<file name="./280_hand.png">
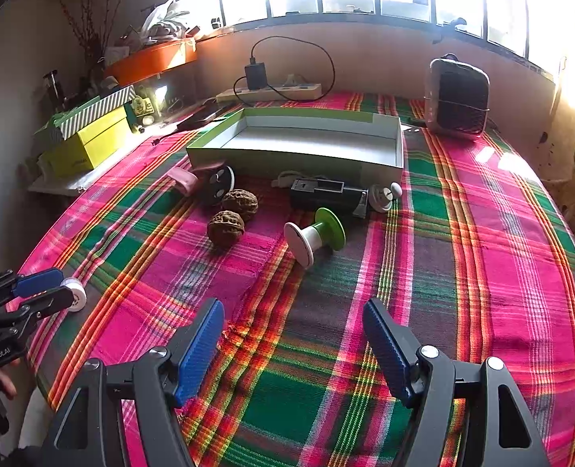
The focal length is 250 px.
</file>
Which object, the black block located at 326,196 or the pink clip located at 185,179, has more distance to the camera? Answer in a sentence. Out of the black block located at 326,196 and the pink clip located at 185,179, the one further from the camera is the pink clip.
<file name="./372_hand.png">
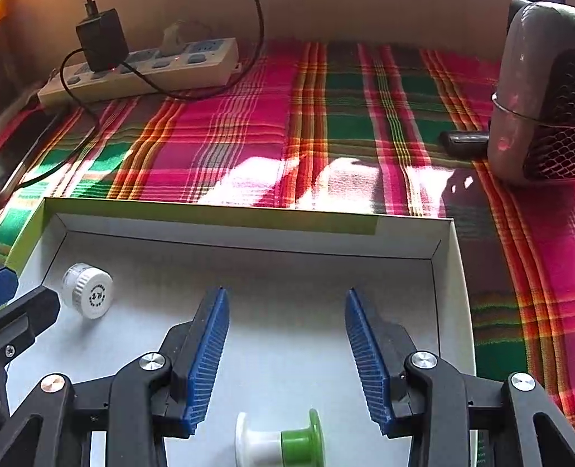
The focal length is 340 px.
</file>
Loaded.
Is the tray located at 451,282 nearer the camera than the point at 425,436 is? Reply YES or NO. NO
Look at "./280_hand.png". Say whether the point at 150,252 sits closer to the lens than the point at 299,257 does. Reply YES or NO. NO
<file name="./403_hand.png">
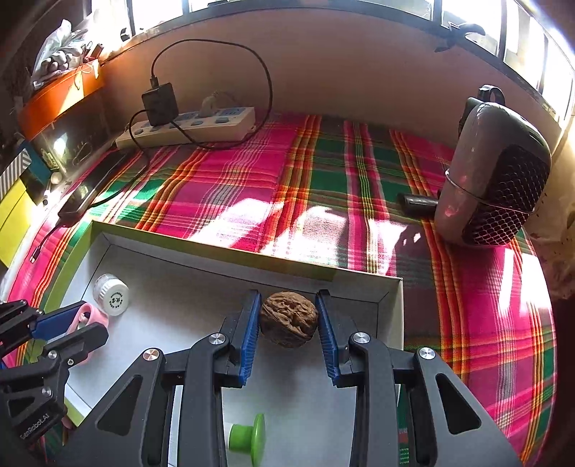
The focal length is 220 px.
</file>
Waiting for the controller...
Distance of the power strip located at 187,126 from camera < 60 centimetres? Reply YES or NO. YES
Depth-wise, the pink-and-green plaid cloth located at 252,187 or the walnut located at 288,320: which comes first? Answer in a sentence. Looking at the pink-and-green plaid cloth located at 252,187 and the walnut located at 288,320, what sits nearer the lens is the walnut.
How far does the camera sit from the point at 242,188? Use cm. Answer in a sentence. Seen from the camera, the point at 242,188 lies at a depth of 20.7 centimetres.
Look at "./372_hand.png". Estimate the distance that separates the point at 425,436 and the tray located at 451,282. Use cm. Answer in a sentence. The Euclidean distance from the point at 425,436 to the tray located at 451,282 measures 10.1 centimetres.
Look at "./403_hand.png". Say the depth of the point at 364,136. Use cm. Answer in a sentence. The distance from the camera to the point at 364,136 comes out to 28.2 centimetres.
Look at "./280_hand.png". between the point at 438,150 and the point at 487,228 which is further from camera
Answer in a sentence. Of the two, the point at 438,150 and the point at 487,228, the farther is the point at 438,150.
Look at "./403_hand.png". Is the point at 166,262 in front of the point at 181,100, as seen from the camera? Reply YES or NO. YES
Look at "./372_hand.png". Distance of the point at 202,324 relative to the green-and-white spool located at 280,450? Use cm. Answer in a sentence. The estimated distance from the point at 202,324 to the green-and-white spool located at 280,450 is 6.1 centimetres.
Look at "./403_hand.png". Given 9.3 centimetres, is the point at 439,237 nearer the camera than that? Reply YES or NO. NO
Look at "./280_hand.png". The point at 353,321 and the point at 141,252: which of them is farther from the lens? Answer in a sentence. Ranking the point at 353,321 and the point at 141,252 by depth, the farther comes out as the point at 141,252.
